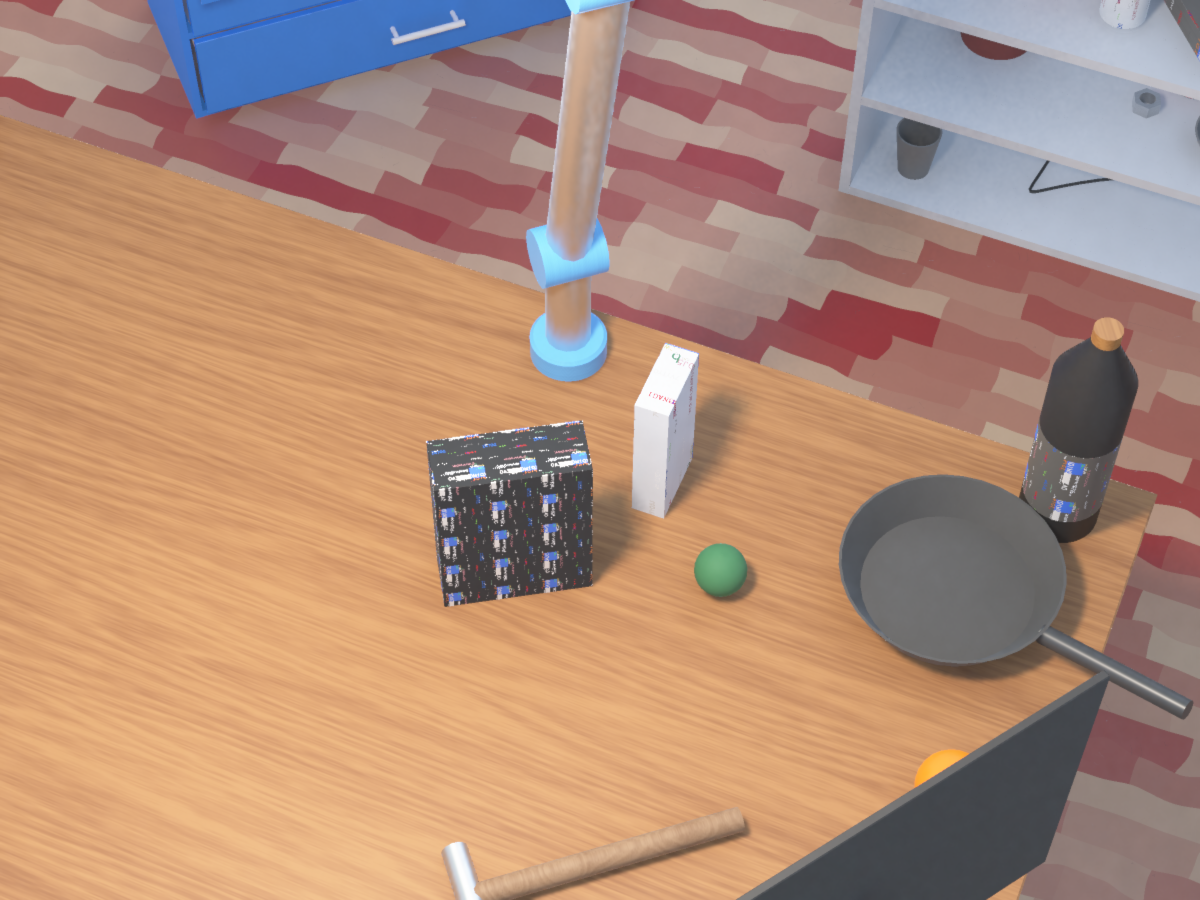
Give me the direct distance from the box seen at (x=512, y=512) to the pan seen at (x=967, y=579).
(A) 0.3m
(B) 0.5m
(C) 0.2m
B

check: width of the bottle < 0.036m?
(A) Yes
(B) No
B

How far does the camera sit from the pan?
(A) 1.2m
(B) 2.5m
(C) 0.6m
B

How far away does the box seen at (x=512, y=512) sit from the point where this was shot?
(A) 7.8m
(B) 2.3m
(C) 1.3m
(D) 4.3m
B

